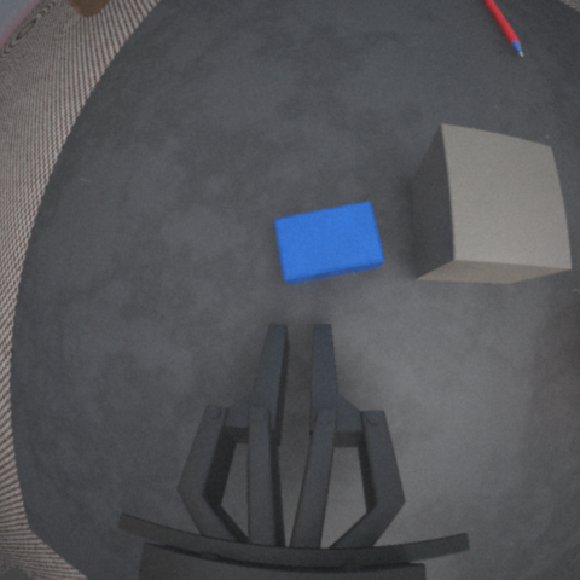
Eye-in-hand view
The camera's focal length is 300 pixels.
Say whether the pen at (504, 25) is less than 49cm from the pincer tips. yes
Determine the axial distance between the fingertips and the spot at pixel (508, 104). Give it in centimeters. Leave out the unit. 10.2
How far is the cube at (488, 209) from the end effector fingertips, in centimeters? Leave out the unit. 8.8
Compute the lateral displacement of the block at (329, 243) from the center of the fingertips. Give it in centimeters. right: 1.1
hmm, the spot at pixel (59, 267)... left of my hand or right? left
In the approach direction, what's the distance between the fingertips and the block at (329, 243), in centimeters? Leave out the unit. 2.1
